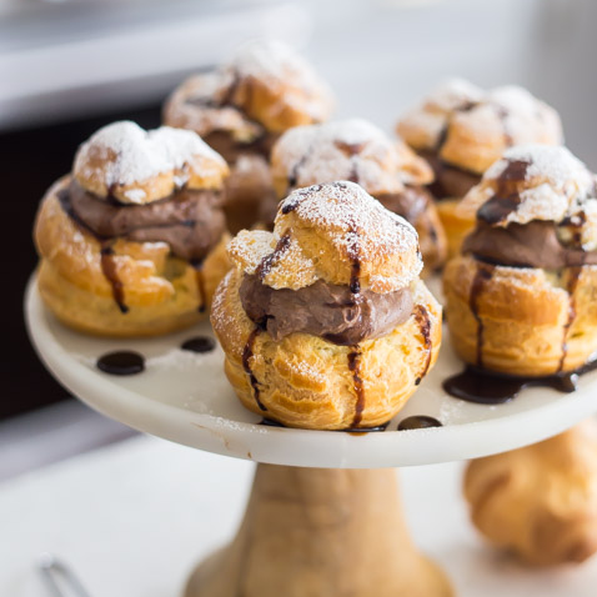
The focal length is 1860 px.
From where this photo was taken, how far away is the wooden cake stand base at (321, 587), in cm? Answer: 68.0 centimetres.
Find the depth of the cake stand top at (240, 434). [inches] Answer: 23.7 inches.
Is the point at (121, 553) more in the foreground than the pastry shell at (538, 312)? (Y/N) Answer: N.
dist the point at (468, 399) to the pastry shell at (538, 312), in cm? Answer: 3.8 centimetres.
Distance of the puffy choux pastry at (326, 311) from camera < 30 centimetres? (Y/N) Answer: N.
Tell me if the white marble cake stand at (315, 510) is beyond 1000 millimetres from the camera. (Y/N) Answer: N.
